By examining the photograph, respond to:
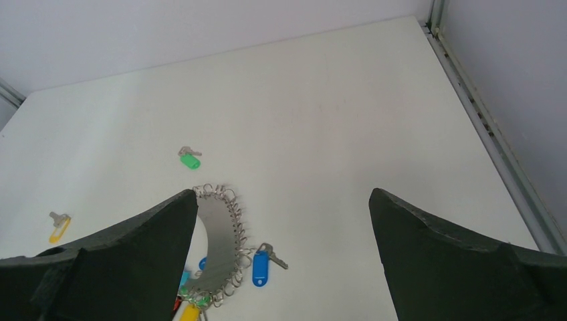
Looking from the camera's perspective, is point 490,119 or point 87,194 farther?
point 87,194

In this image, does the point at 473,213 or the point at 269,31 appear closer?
the point at 473,213

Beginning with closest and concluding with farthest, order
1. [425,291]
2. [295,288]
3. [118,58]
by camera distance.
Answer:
1. [425,291]
2. [295,288]
3. [118,58]

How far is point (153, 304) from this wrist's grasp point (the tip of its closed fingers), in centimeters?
7.5

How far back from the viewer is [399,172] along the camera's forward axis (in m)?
0.447

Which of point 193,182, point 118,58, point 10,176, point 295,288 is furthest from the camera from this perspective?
point 118,58

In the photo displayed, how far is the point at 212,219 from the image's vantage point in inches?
18.38

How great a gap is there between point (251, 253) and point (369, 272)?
0.545ft

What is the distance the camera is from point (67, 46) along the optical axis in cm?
72.8

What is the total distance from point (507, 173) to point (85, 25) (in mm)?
916

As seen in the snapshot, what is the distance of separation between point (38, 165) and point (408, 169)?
0.772 metres

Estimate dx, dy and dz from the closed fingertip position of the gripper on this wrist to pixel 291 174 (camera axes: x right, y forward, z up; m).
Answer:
(0.010, 0.337, -0.007)

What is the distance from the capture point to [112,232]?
8.9 centimetres

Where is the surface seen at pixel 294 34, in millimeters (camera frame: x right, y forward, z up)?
(21, 714, 315)

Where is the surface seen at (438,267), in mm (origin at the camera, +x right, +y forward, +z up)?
(45, 84, -31)

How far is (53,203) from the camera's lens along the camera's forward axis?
56.0cm

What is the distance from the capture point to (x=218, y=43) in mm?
732

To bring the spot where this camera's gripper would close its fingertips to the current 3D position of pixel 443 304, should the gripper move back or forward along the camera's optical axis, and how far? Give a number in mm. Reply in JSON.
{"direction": "back", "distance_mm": 68}

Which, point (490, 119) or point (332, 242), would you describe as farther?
point (490, 119)

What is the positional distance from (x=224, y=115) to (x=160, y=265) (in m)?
0.525

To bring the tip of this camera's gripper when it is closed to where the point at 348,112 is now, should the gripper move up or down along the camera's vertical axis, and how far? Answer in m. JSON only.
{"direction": "up", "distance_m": 0.107}

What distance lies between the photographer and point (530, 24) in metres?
0.389

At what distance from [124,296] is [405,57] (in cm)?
64.6

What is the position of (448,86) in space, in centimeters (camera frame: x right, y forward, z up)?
(29.9, 52.6, 13.7)

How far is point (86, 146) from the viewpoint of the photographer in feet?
2.107

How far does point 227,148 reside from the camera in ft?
1.805

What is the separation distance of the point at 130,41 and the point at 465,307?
85.5 centimetres
